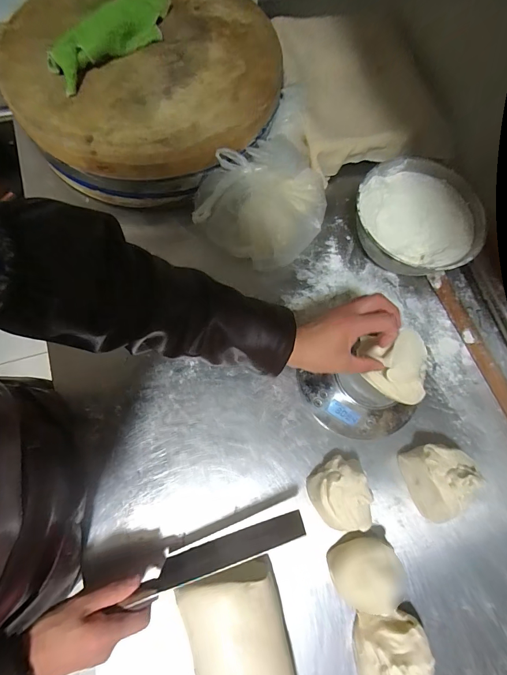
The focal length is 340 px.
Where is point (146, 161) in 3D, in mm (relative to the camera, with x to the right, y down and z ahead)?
(-159, -264, 508)

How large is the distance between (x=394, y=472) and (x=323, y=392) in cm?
16.2

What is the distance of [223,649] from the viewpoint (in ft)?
1.255

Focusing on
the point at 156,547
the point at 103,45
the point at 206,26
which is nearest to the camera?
the point at 156,547

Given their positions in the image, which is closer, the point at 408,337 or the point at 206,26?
the point at 408,337

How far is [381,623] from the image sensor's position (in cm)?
43.3

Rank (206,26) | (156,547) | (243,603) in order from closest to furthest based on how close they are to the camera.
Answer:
(243,603) → (156,547) → (206,26)

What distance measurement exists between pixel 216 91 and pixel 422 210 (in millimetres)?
392

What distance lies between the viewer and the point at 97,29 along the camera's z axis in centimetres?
51.0

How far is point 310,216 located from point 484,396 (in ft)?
1.332

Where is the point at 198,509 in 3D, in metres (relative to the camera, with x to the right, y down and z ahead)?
(-0.078, 0.243, 0.480)

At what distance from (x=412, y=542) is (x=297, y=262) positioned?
45.5cm

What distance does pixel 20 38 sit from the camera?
20.84 inches

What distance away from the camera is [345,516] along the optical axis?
0.448 meters

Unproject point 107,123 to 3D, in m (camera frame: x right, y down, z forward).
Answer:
(-0.222, -0.324, 0.514)

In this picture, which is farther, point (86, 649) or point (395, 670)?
point (395, 670)

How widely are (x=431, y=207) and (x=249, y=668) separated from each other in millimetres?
692

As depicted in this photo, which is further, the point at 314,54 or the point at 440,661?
the point at 314,54

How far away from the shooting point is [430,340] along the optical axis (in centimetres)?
56.2

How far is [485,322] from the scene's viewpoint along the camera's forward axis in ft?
1.909

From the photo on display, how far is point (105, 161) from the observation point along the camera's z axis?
0.508 m

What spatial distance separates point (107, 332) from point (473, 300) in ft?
1.931

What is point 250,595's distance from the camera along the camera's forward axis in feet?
1.325
